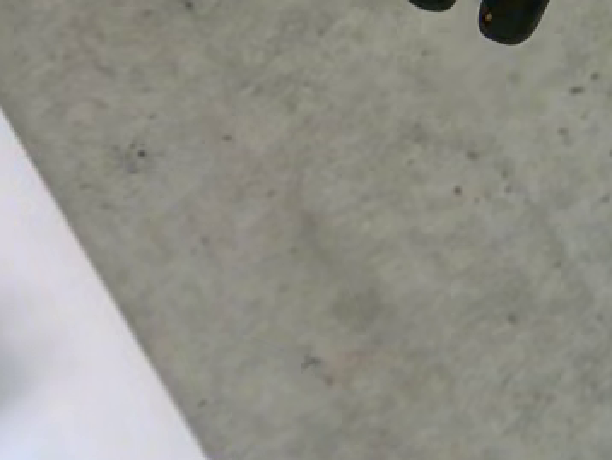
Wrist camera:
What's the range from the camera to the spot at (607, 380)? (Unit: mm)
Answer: 504
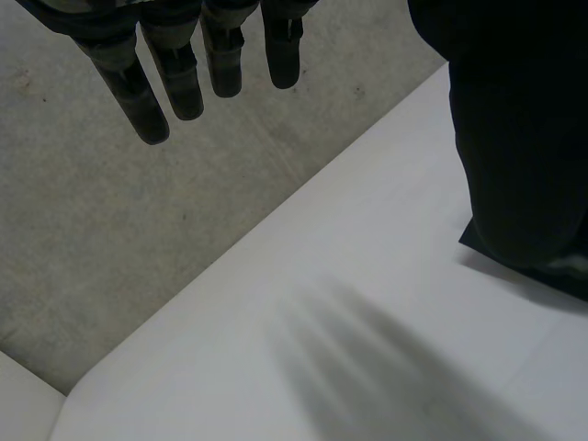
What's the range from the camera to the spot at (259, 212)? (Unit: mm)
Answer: 696
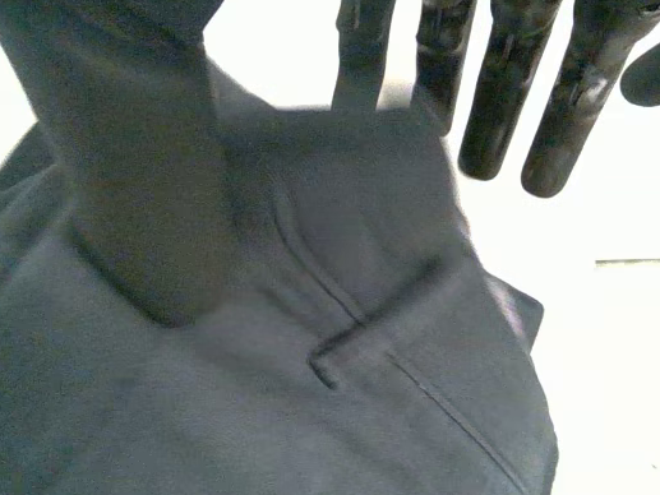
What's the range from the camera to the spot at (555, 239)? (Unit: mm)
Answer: 609
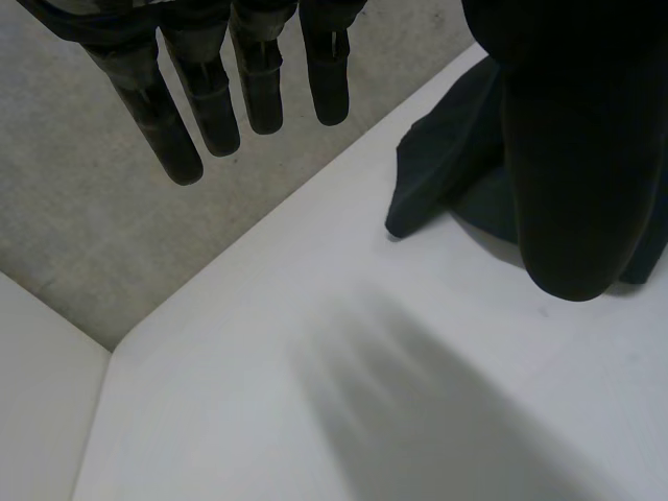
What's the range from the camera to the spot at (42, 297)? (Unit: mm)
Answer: 610
